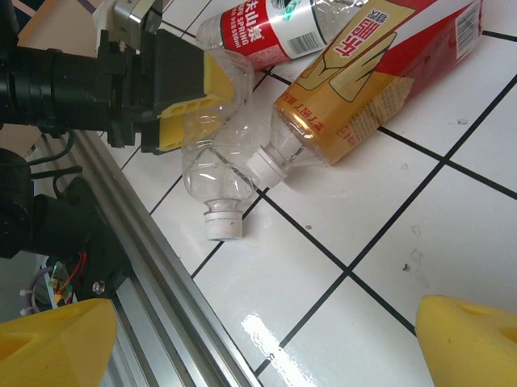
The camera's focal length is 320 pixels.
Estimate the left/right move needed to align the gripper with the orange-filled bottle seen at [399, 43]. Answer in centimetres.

Right: 8 cm.

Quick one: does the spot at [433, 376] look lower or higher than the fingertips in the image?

Lower.

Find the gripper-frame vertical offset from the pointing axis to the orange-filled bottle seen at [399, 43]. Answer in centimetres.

Up: 7 cm.

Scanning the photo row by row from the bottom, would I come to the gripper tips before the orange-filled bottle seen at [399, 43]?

Yes.

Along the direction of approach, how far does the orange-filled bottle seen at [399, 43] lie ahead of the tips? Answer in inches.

6 in.

